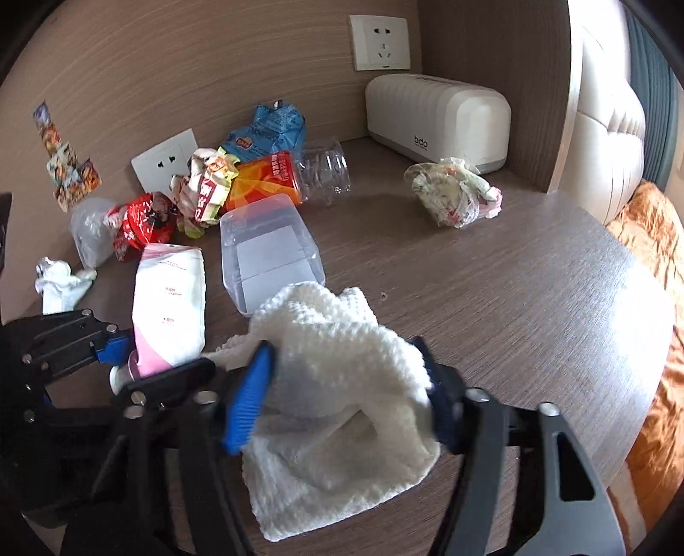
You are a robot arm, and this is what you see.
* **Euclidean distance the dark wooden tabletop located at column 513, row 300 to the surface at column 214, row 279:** 20 cm
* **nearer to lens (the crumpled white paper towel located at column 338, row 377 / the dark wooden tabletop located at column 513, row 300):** the crumpled white paper towel
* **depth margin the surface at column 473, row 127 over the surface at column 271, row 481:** 11 cm
